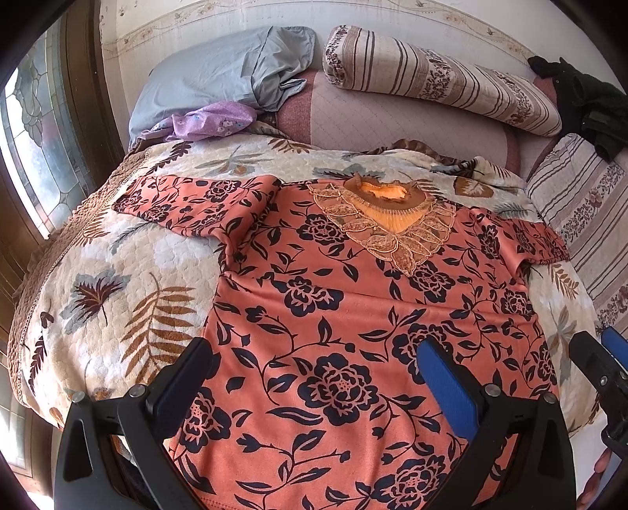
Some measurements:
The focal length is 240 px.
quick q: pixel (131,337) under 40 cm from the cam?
yes
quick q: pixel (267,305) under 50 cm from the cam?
yes
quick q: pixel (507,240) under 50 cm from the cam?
yes
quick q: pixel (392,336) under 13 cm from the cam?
no
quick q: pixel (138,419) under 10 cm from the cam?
yes
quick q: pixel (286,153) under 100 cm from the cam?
yes
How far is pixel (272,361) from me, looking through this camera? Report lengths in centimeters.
about 22.0 cm
